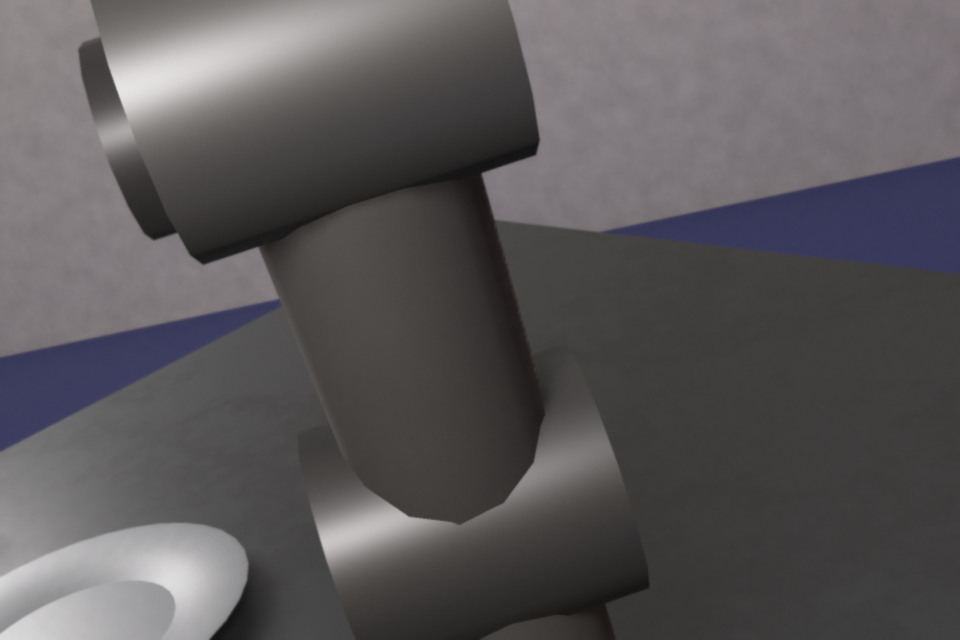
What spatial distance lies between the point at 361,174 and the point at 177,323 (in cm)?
361.2

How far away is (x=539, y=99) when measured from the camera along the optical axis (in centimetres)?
352.0

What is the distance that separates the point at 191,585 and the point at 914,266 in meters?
2.25

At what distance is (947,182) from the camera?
10.666ft

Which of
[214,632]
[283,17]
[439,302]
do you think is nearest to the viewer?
[283,17]

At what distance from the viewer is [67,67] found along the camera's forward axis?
373.2cm

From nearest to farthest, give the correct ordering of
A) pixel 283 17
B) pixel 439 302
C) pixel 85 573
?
1. pixel 283 17
2. pixel 439 302
3. pixel 85 573

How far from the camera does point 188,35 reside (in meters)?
0.39

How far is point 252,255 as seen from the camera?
384.6 centimetres

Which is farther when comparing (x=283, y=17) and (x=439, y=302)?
(x=439, y=302)

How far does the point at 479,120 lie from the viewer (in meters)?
0.41

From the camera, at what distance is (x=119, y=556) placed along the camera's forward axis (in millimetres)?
966

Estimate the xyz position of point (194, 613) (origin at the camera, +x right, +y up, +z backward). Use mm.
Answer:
(-166, -170, -867)

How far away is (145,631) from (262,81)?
56.2 centimetres

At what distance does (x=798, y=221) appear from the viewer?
10.819 feet

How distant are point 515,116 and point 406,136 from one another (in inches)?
1.23

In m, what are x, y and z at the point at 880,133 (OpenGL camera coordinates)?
(0.910, 0.424, -3.392)

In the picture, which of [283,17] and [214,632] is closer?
[283,17]

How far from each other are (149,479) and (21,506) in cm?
10.7

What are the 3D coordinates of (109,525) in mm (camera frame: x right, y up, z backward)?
(-259, -143, -1042)

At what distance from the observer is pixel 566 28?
3.44 m

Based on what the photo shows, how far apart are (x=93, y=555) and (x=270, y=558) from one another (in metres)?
0.13

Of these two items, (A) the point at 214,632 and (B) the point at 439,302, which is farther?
(A) the point at 214,632
